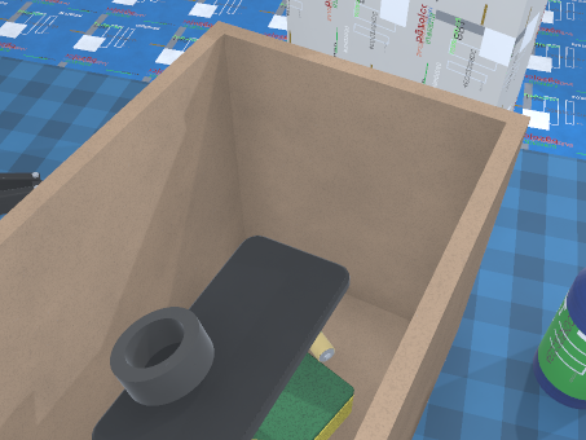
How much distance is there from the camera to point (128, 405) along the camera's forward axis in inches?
12.99

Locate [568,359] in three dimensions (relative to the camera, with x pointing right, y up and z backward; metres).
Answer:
(0.190, -0.096, -0.440)

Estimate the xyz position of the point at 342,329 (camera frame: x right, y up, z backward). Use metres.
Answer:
(0.039, -0.087, -0.515)

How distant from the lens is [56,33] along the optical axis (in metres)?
1.95

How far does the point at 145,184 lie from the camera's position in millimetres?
385

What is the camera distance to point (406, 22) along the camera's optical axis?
473 millimetres

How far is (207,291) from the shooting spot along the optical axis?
1.225 feet

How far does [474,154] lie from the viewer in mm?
373

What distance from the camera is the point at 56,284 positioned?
1.124 ft

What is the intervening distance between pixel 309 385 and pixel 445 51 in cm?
25.6

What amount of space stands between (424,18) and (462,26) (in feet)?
0.10

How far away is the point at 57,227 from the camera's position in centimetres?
32.7

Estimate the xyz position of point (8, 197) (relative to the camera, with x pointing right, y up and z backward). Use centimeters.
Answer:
(-19.9, 1.6, -46.3)

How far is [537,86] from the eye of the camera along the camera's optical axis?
1770 millimetres
